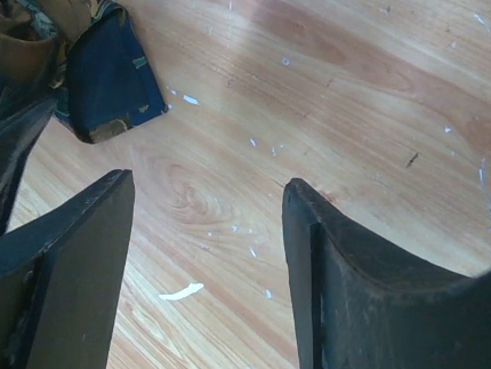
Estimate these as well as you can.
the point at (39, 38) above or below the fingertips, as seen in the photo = above
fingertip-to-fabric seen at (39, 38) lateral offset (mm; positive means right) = -88
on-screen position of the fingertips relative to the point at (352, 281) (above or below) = above
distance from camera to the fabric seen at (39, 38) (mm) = 247
